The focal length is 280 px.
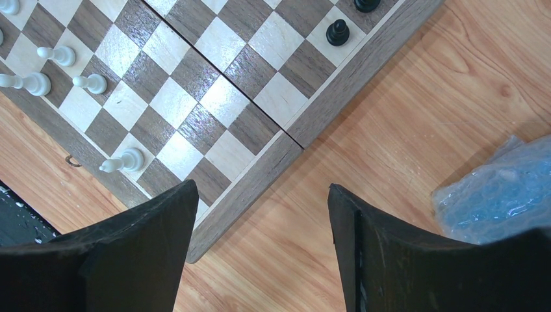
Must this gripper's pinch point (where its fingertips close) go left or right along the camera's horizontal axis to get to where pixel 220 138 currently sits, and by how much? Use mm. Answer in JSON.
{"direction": "left", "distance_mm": 35}

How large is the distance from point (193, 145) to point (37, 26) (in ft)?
0.533

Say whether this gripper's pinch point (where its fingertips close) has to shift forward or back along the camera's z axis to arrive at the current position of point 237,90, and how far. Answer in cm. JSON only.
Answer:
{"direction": "forward", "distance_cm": 6.2}

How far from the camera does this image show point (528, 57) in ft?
0.661

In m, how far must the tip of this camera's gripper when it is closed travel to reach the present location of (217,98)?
0.096

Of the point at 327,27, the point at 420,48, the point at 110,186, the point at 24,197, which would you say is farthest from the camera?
the point at 24,197

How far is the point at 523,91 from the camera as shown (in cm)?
20.5

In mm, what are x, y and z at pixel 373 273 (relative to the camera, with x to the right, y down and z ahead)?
(29, 35, 80)

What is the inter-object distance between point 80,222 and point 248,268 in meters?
0.179

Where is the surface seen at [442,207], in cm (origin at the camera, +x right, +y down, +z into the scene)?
(13.2, 4.1, 21.4)

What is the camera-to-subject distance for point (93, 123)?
0.234 meters

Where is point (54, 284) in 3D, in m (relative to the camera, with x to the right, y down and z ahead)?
(-0.044, 0.026, 0.055)

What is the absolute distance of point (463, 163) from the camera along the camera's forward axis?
220mm

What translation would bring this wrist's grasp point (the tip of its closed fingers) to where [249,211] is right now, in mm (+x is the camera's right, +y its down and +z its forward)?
(-15, 34, 103)

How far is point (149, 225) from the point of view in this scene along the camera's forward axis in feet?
0.305

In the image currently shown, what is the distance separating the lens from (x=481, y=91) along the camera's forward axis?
8.25 inches

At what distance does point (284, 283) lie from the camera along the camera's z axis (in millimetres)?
259

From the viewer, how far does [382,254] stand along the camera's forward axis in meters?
0.074

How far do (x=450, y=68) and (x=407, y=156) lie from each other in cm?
7.4

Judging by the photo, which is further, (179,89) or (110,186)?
(110,186)

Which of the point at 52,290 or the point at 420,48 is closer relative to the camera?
the point at 52,290

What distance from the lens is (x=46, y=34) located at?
227 mm

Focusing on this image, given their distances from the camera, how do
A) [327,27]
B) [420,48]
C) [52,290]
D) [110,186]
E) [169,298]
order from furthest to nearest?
[110,186]
[420,48]
[327,27]
[169,298]
[52,290]

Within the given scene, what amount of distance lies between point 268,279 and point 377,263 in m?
0.206

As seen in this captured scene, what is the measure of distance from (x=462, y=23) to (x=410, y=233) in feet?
0.658

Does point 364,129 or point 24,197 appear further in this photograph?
point 24,197

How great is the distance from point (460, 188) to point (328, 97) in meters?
0.122
